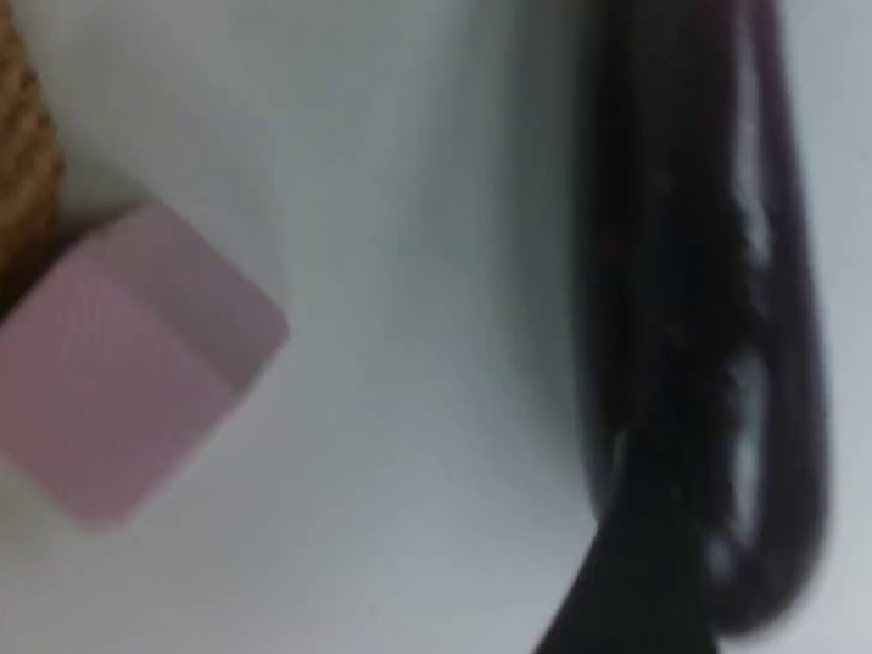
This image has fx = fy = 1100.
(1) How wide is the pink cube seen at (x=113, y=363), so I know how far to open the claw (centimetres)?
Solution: It's about 4.8 cm across.
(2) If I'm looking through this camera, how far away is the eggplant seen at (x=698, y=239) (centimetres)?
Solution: Roughly 16.8 cm from the viewpoint.
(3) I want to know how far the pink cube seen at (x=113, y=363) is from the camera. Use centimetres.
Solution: It's 16.9 cm away.
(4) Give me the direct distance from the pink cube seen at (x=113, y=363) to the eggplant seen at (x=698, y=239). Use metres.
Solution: Straight line: 0.092 m.
